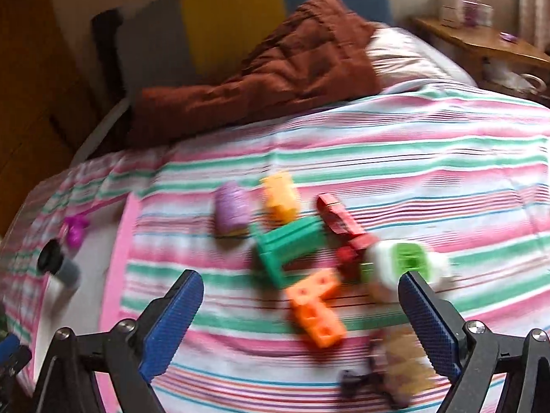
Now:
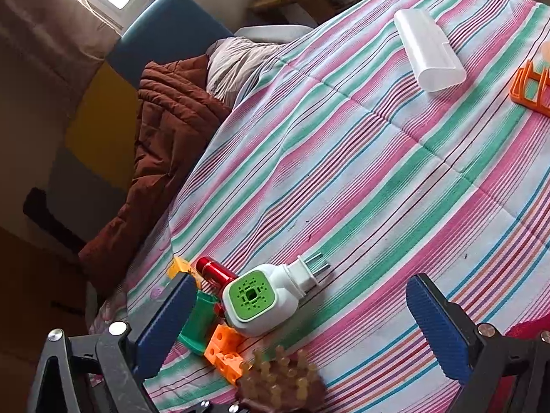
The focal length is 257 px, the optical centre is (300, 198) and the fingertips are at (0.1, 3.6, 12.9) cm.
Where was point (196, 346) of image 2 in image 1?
[275, 273]
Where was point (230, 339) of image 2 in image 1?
[333, 289]
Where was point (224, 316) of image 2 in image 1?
[347, 265]
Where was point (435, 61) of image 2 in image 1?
out of view
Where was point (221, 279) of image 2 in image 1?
[357, 229]
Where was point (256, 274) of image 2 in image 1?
[417, 248]
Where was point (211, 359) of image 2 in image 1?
[297, 299]
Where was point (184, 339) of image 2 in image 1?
[271, 259]
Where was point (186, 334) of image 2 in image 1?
[275, 256]
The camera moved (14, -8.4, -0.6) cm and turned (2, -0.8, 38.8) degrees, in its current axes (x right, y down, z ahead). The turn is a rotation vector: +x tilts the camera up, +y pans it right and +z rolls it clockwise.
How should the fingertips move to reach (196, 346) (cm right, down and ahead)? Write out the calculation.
In image 1: (275, 273)
Lens distortion: too large to triangulate
Depth ~ 21.7 cm
Right of the camera ~ -10.8 cm
Down from the camera ~ 15.3 cm
From the fingertips = (right, down, depth) - fingertips = (-10.8, 15.3, 21.7) - (0.1, 3.6, 12.9) = (-10.9, 11.7, 8.8) cm
Is that point where the fingertips would close? no
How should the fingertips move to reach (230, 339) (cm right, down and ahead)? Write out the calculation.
In image 1: (333, 289)
Lens distortion: too large to triangulate
Depth ~ 21.1 cm
Right of the camera ~ -6.7 cm
Down from the camera ~ 13.3 cm
From the fingertips = (right, down, depth) - fingertips = (-6.7, 13.3, 21.1) - (0.1, 3.6, 12.9) = (-6.8, 9.7, 8.2) cm
Is that point where the fingertips would close? no
